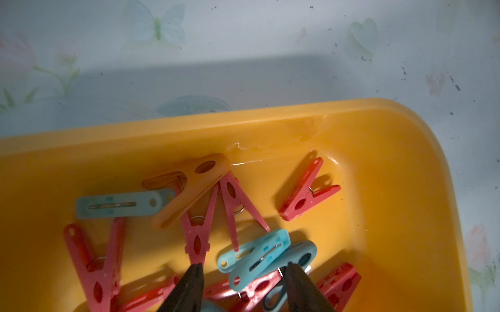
- claw tip to the red clothespin near (337, 286) distance: 10.0 cm
